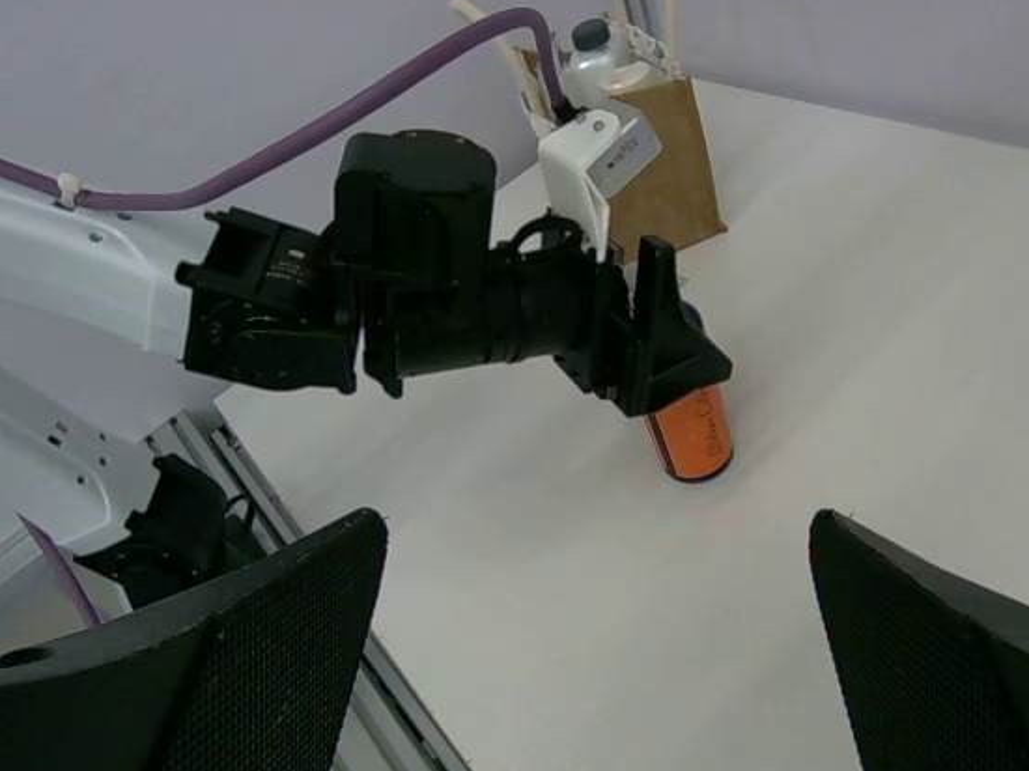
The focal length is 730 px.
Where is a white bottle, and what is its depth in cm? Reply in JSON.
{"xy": [598, 55], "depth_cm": 67.1}
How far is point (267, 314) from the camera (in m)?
0.338
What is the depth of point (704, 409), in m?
0.470
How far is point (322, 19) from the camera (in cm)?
70.8
